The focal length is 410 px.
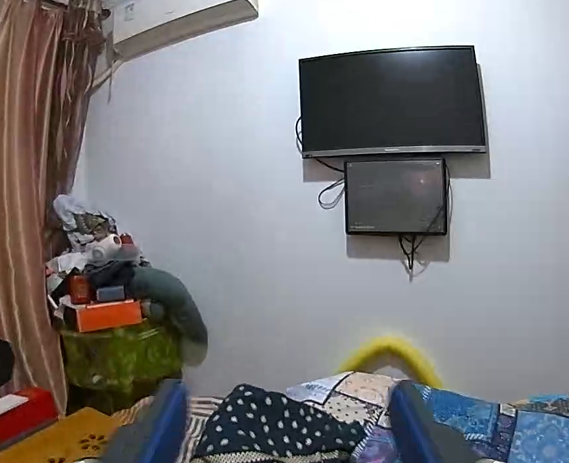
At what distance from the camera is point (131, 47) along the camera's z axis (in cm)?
195.9

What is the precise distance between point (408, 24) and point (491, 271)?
3.455 feet

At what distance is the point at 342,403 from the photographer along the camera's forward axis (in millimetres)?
814

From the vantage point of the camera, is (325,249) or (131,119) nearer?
(325,249)

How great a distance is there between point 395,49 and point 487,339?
119.3 cm

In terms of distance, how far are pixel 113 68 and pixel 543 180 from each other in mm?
2205

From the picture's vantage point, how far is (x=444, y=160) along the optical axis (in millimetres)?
1411

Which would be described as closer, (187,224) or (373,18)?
(373,18)

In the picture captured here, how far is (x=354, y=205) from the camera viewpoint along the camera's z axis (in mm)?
1529

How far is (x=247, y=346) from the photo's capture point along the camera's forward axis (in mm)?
1784

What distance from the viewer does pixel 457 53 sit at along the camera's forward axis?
4.515 ft

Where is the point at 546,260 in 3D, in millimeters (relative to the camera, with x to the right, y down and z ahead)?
(997, 78, 1318)

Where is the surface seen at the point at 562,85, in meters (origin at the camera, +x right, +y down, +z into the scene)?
(1.089, -0.625, 1.270)

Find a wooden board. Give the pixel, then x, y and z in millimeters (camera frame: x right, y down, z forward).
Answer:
(54, 452), at (-563, 512, 758)

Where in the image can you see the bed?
(547, 439)

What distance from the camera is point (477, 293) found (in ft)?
4.666

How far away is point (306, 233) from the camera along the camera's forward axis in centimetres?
167.6

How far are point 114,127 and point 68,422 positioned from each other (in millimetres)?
1622

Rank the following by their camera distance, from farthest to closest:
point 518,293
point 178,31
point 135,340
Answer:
1. point 178,31
2. point 135,340
3. point 518,293
